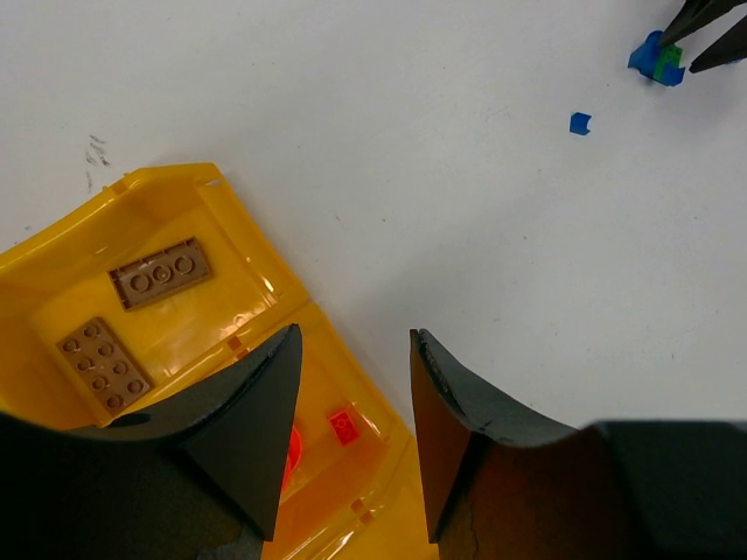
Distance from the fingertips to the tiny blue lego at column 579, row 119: 37 cm.
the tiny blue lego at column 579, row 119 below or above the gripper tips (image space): Above.
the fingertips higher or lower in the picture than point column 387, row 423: Higher.
